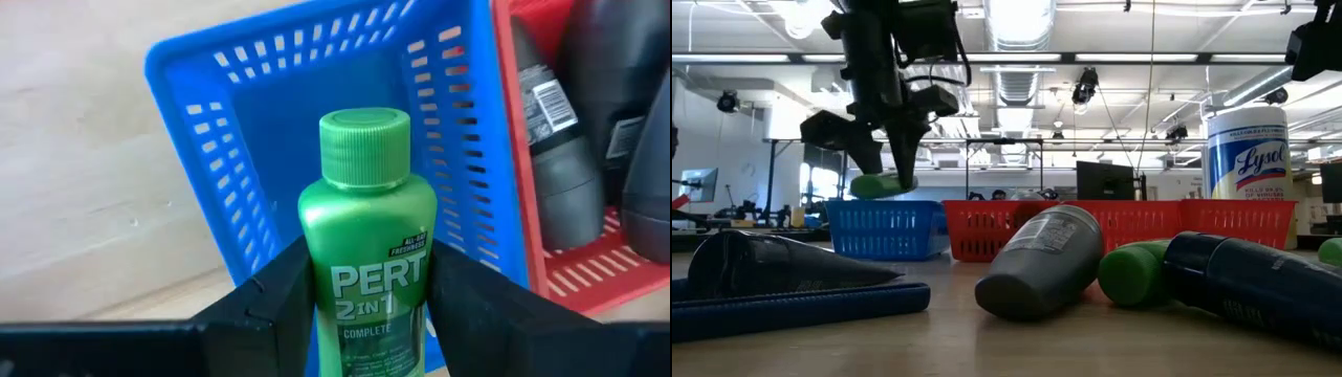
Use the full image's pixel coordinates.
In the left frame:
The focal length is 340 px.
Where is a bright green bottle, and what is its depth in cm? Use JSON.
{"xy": [366, 235], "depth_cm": 8.0}
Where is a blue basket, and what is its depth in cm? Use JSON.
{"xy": [252, 116], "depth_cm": 16.3}
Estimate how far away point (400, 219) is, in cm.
8.1
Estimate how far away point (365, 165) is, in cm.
7.9
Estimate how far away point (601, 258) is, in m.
0.179
